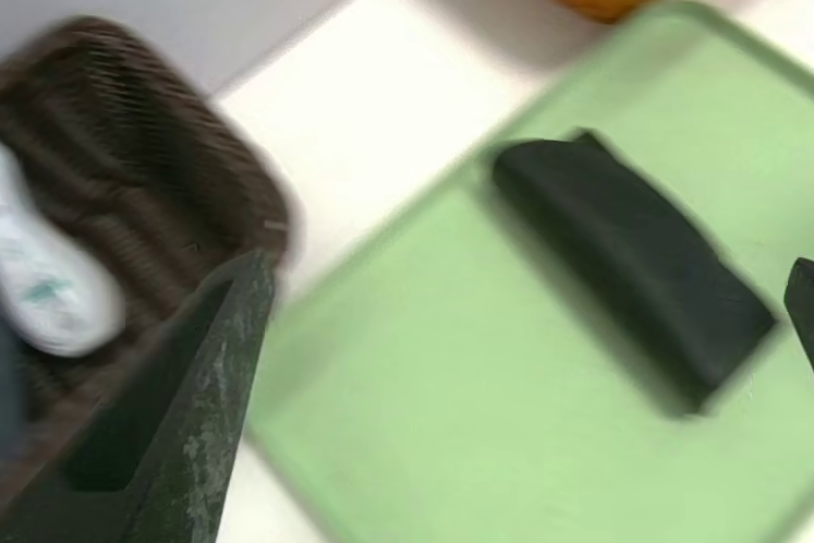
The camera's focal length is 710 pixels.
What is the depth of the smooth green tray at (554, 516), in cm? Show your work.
True size ≈ 26.6 cm
Edge pixels: (441, 183), (807, 513)
Size in pixels = √((807 − 441)² + (513 − 183)²) = 493 px
Distance = focal length × true size / size in pixels = 710 × 26.6 / 493 = 38.3 cm
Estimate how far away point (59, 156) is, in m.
0.403
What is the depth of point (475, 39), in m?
0.478
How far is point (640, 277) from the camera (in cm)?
35.3
